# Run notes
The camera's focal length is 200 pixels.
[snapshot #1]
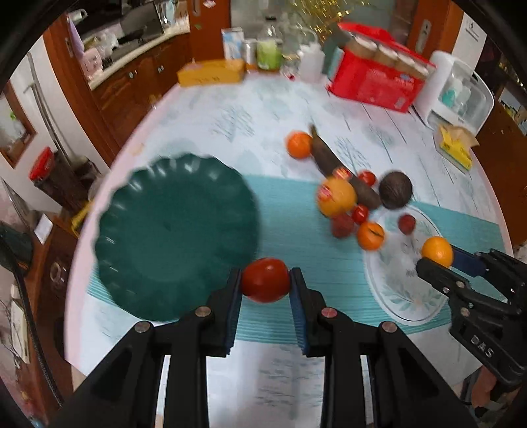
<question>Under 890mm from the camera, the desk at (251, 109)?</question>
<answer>yes</answer>
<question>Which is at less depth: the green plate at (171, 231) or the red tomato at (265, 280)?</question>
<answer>the red tomato</answer>
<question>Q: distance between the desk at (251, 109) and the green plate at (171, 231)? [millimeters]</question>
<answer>about 310mm</answer>
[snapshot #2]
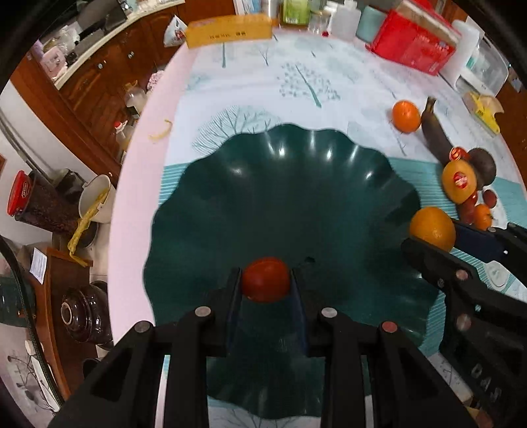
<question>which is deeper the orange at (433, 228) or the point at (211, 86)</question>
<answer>the point at (211, 86)</answer>
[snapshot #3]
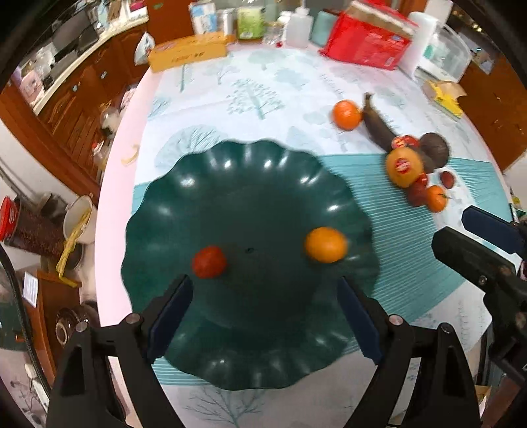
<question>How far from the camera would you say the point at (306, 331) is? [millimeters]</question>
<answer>about 156mm</answer>
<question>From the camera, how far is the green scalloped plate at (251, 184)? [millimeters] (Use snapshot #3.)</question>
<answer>about 208mm</answer>
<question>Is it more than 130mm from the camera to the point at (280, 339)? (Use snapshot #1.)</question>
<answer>yes</answer>
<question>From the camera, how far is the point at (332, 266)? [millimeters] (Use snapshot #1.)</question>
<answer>about 245mm</answer>
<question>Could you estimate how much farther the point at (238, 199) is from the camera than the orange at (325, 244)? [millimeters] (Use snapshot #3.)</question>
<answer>about 35mm</answer>
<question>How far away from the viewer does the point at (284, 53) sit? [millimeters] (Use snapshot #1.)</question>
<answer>about 444mm</answer>
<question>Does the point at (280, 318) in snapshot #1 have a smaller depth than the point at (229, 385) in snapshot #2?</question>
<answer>no</answer>
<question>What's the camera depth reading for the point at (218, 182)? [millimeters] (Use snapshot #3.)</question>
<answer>about 204mm</answer>
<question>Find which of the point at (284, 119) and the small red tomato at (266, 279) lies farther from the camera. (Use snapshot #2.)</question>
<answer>the point at (284, 119)</answer>
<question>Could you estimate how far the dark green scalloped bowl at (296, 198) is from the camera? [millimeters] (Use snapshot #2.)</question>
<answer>about 164mm</answer>
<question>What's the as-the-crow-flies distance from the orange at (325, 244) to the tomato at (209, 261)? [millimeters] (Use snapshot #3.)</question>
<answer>about 97mm</answer>
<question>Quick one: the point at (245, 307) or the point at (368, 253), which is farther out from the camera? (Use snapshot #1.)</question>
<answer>the point at (368, 253)</answer>
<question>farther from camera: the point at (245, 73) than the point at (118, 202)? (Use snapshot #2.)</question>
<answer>yes</answer>
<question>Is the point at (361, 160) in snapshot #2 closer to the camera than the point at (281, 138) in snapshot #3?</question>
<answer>yes</answer>
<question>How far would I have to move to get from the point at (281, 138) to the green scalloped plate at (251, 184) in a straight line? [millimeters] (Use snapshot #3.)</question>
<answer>about 87mm</answer>
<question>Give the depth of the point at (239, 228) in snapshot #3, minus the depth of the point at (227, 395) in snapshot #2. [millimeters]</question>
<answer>90mm</answer>
